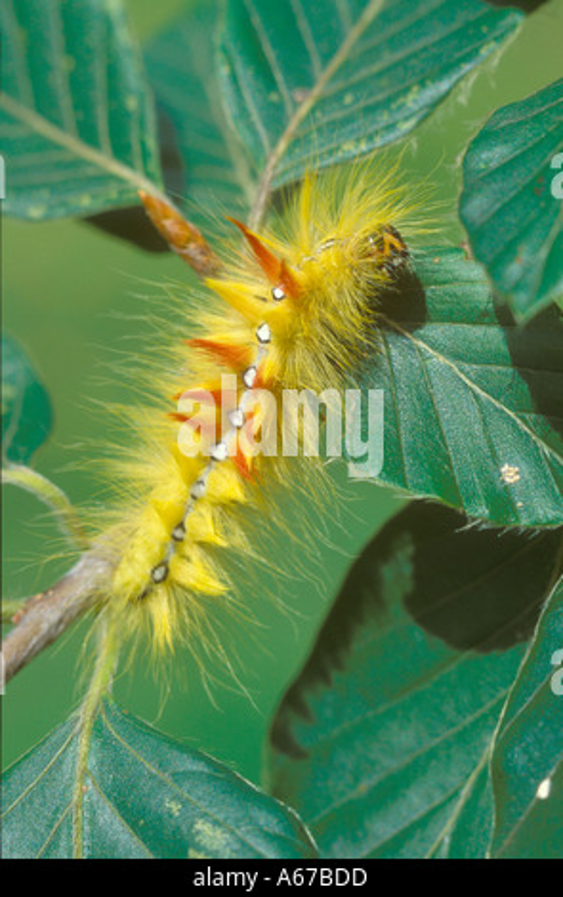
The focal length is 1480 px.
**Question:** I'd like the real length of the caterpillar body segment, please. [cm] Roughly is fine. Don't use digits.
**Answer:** four centimetres

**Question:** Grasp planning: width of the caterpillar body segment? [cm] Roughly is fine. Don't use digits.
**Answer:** one centimetre

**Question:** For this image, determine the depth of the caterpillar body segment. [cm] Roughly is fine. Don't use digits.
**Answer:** ten centimetres

